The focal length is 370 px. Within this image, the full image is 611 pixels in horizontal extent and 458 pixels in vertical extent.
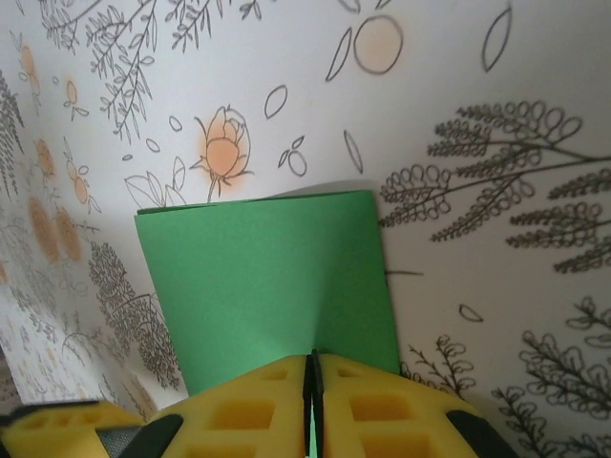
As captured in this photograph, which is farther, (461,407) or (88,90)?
(88,90)

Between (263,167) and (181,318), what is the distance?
0.074 m

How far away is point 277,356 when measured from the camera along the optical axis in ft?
0.339

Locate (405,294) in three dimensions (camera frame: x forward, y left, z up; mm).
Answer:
(72, -19, -13)

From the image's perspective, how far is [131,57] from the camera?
0.110 meters

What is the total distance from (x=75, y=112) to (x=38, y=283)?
0.176 m

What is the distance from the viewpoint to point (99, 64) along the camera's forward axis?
123mm

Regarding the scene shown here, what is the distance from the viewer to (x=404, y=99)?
62 mm

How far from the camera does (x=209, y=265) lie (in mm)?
112

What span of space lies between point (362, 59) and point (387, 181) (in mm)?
22

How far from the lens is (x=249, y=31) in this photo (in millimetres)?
79

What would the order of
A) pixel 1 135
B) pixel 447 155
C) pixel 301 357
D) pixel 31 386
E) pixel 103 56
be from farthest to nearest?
pixel 31 386
pixel 1 135
pixel 103 56
pixel 301 357
pixel 447 155

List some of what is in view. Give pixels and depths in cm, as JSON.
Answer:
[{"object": "sheet", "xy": [259, 277], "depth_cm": 9.8}]

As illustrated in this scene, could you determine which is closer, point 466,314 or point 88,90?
point 466,314

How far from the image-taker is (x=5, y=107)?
20.0 cm

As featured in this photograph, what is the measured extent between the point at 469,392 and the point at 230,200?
0.229ft

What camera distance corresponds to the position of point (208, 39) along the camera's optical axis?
88 mm

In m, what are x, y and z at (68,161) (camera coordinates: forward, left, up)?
(0.164, 0.107, 0.030)
